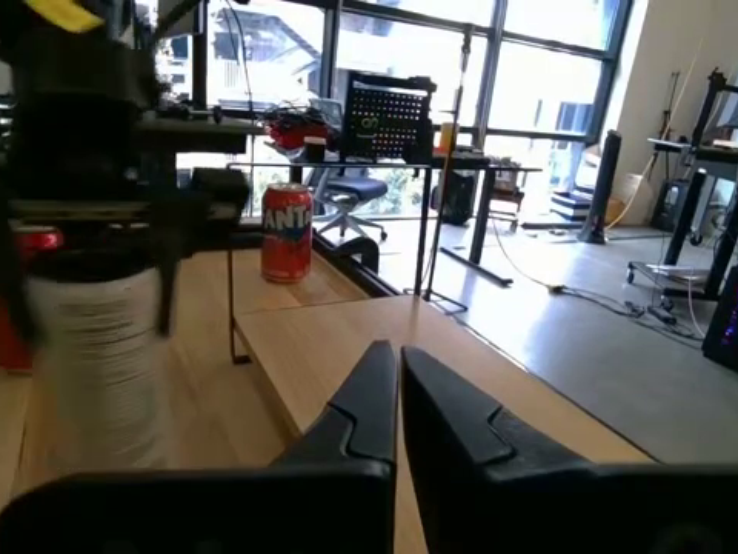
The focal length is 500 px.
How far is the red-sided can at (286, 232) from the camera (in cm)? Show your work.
Physical span ≈ 12.6 cm
Opposite edges: (286, 183), (286, 282)
Apparent span = 282 - 183 = 99 px
Depth = focal length × physical span / apparent span = 500 × 12.6 / 99 = 63.6 cm
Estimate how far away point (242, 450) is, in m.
0.353
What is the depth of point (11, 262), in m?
0.228
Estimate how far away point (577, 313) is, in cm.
294.0
